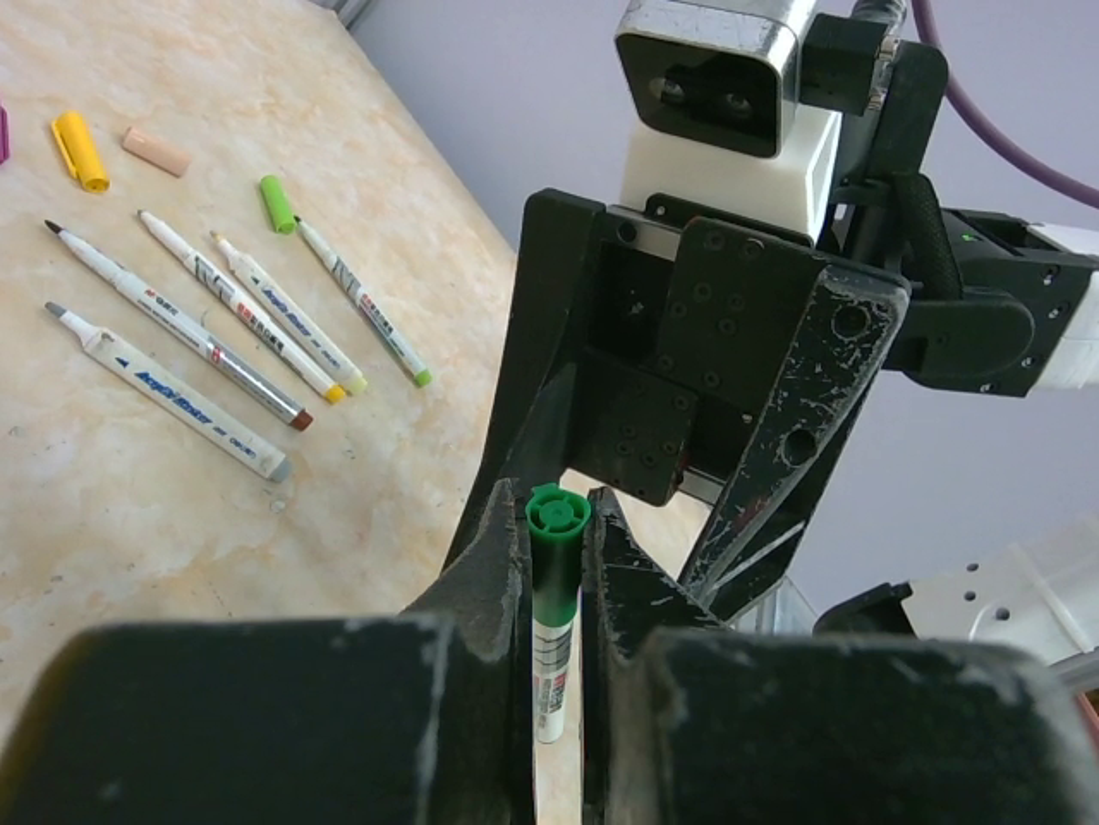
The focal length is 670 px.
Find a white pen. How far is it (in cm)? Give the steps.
Position in the image: (327, 253)
Edges: (296, 215), (427, 383)
Size in pixels = √((427 − 296)² + (383 − 215)²) = 213 px
Real size ≈ 13.4 cm
Depth = focal length × real size / size in pixels = 670 × 13.4 / 213 = 42.2 cm
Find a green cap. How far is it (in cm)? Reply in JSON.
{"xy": [280, 213], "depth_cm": 40.5}
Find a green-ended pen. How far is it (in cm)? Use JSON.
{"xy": [558, 514], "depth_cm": 12.2}
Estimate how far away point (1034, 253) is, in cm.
25.4
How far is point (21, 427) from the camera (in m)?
0.229
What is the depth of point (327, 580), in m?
0.290
